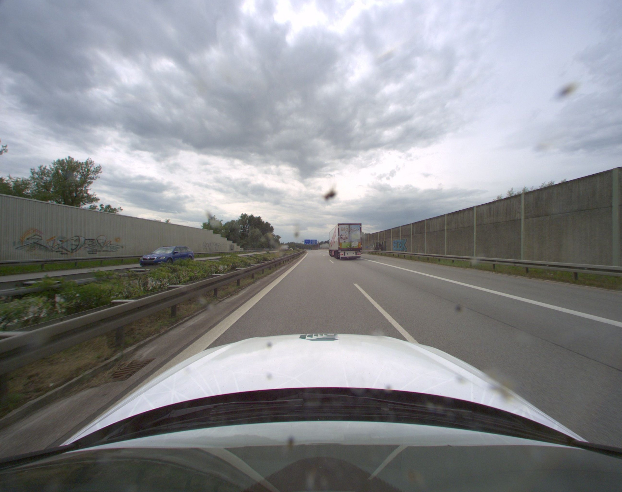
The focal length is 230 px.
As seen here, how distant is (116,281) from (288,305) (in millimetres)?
3584

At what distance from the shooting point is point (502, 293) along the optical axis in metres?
6.88

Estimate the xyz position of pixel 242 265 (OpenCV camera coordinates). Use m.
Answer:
(-2.95, 0.83, 10.23)

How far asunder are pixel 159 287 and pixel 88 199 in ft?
169

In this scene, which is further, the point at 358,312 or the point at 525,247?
the point at 525,247

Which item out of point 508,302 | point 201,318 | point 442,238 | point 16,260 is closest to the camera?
point 201,318

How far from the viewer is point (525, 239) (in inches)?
488

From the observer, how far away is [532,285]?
8.02 meters

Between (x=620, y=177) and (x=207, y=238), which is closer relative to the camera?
(x=620, y=177)

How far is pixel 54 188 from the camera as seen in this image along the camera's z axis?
39.7m

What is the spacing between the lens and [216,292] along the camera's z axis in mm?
7008

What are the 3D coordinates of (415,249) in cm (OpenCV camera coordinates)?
(1240, 45, 2743)

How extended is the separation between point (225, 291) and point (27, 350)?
5.63 meters

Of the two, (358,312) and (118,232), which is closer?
(358,312)

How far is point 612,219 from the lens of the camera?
8.64 m

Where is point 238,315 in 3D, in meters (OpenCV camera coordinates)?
(-1.65, 1.57, 5.37)

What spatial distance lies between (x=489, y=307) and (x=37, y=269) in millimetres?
22818

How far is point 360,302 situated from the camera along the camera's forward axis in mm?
6257

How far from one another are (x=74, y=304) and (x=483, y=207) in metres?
19.8

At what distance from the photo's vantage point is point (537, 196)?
11.7 meters

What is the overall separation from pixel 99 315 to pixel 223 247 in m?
48.2

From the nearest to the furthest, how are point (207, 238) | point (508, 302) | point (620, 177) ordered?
point (508, 302) < point (620, 177) < point (207, 238)

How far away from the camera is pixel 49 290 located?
371 centimetres
